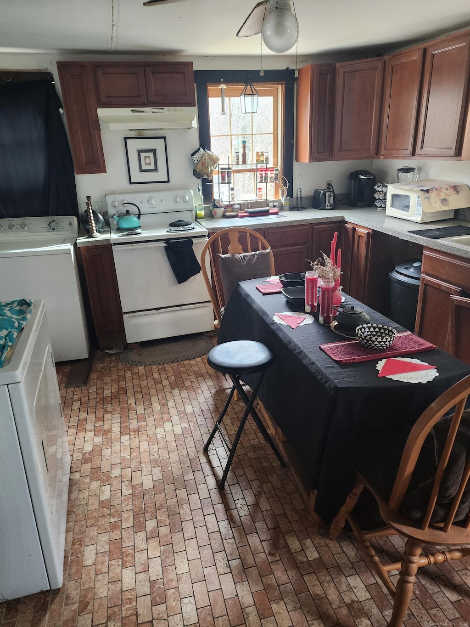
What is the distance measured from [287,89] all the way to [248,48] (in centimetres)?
68

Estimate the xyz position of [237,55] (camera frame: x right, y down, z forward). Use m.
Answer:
(0.03, -2.26, 3.77)

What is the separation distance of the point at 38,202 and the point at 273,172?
7.12 ft

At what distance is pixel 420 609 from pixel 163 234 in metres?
2.81

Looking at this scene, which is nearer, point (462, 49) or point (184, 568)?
point (184, 568)

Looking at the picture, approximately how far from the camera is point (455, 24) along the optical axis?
303 centimetres

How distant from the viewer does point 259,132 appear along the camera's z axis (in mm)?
4137

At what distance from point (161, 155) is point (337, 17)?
1786 mm

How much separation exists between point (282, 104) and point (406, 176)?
1.34m

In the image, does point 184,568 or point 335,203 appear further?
point 335,203

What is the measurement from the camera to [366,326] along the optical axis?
1835 mm

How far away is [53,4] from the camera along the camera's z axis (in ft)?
7.20

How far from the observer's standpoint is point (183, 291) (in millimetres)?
3570

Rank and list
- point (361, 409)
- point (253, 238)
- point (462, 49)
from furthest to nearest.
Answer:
point (253, 238) > point (462, 49) > point (361, 409)

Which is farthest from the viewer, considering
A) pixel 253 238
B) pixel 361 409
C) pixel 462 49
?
pixel 253 238

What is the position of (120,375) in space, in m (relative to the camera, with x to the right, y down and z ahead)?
(-0.85, 0.46, 3.21)

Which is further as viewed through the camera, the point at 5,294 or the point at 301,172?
the point at 301,172

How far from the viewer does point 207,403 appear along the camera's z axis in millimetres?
2779

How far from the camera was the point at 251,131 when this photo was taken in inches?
162

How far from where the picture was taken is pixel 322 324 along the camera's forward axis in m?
2.04

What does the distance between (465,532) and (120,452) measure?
172 centimetres

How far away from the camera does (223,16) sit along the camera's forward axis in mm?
2572

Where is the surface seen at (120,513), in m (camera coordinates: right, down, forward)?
(-0.52, 0.91, 1.96)
